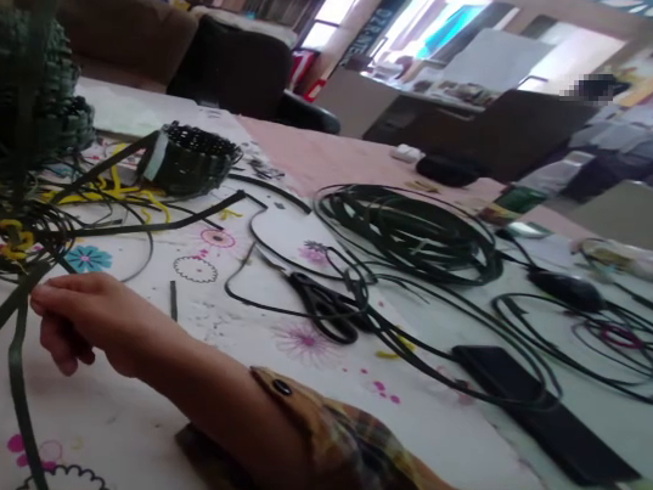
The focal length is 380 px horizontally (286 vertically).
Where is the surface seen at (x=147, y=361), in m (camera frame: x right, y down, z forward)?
(-0.100, 0.097, 0.216)

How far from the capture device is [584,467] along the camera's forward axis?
50.6 cm

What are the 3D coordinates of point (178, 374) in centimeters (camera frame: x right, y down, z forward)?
(-8.3, 10.7, 22.4)

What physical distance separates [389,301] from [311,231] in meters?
0.182

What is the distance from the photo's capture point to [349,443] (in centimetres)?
26.0

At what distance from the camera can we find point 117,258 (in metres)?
0.395

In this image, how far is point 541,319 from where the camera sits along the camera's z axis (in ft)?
2.571

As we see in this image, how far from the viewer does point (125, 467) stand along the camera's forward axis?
0.763 feet

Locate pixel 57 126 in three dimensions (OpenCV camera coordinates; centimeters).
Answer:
(-35.1, -22.9, 43.9)

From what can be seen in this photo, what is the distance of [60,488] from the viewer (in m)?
0.199

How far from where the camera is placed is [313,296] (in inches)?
20.04

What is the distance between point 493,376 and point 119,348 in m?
0.459

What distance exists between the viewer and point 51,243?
0.258 metres

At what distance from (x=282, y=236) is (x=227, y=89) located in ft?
4.395

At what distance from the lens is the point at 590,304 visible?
0.915 m
